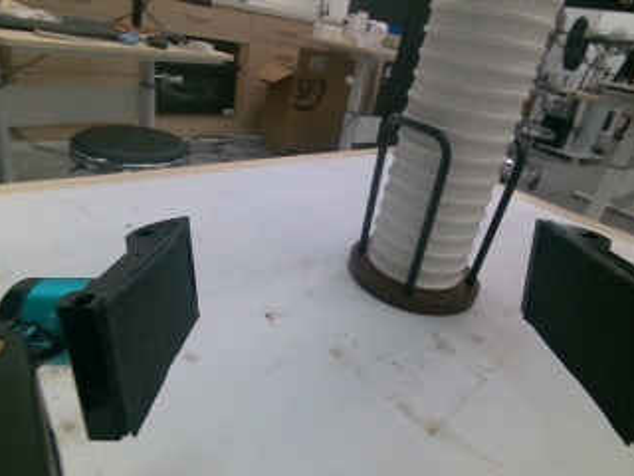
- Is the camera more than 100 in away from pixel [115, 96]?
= No.
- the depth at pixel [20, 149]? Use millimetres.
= 2074
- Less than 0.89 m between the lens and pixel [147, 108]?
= No.
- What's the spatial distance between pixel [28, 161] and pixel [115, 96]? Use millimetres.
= 565
